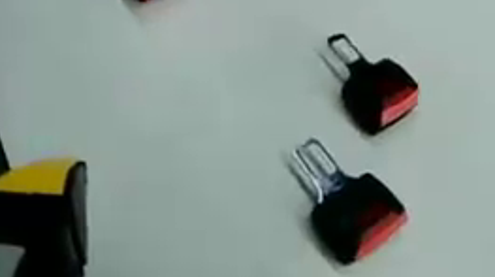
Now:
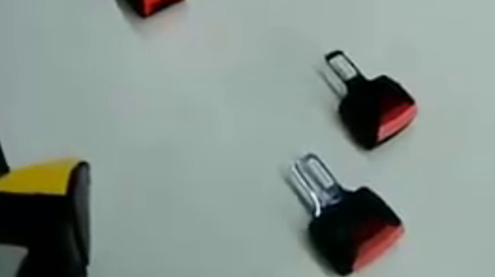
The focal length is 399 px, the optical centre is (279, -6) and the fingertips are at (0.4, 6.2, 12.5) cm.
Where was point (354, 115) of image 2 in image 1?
[357, 100]
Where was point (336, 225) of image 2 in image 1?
[339, 213]
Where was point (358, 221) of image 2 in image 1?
[361, 208]
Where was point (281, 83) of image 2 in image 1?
[282, 69]
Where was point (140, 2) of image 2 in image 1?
out of view
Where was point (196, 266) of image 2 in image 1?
[197, 256]
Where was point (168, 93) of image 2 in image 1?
[168, 78]
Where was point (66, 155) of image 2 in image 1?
[64, 154]
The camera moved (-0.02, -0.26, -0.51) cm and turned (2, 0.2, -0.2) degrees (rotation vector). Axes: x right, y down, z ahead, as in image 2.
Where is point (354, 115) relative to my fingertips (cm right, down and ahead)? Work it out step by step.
Same point in image 1: (357, 100)
Lens distortion: small
Without the rotation = (357, 100) rotated by (-2, -0.2, 0.2) degrees = (356, 115)
Shift in x = 356 - 354 = 2 px, too small to triangulate
Estimated depth ≈ 27.9 cm
Right of the camera ≈ 5.5 cm
Down from the camera ≈ 8.9 cm
From the fingertips = (right, down, depth) - fingertips = (5.5, 8.9, 27.9) - (0.4, 6.2, 12.5) = (5.1, 2.7, 15.4) cm
Would closing now pinch that exact spot? no
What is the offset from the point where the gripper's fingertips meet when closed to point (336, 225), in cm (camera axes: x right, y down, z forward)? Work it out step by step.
Same point in image 1: (339, 213)
Lens distortion: too large to triangulate
Estimated depth ≈ 21.5 cm
Right of the camera ≈ 3.5 cm
Down from the camera ≈ 14.3 cm
From the fingertips = (right, down, depth) - fingertips = (3.5, 14.3, 21.5) - (0.4, 6.2, 12.5) = (3.1, 8.1, 9.0) cm
Would closing now pinch that exact spot? no
